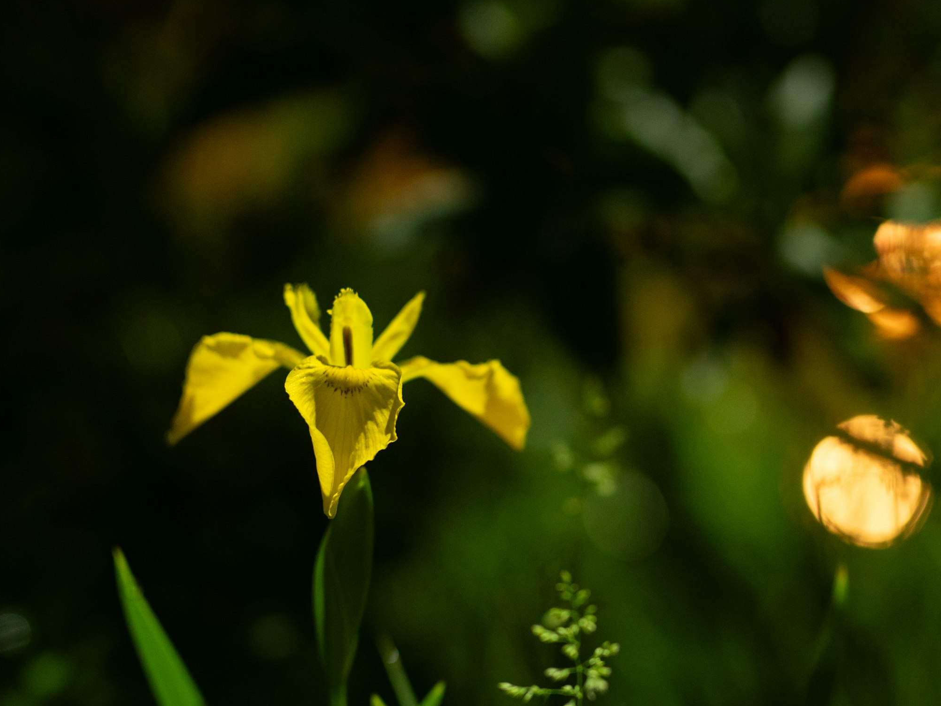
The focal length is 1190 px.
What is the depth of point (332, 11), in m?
0.450
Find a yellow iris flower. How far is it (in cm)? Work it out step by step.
Pixel: (345, 383)
Edges: (187, 372), (524, 401)
Apparent size = √((524 − 187)² + (401 − 372)²) = 338 px
Physical size ≈ 8.1 cm
Depth = focal length × physical size / apparent size = 1190 × 8.1 / 338 = 28.5 cm
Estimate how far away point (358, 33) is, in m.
0.460
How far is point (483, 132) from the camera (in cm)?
43.2
